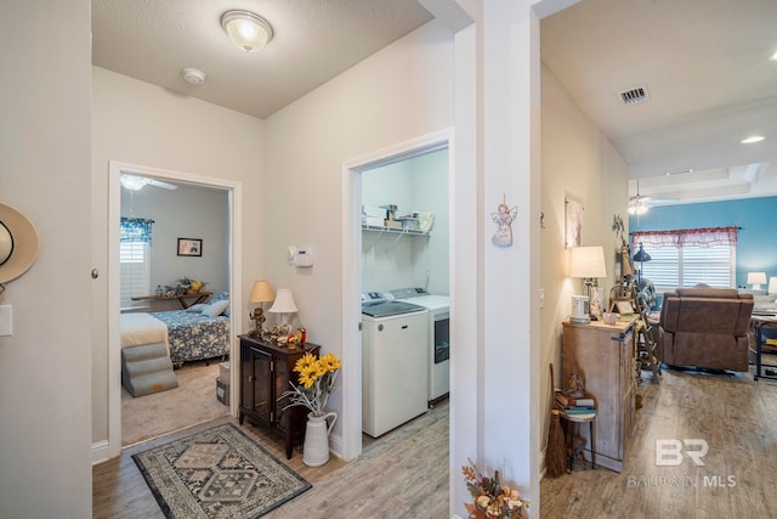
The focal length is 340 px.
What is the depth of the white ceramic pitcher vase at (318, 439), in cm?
237.3
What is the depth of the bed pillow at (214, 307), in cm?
506.6
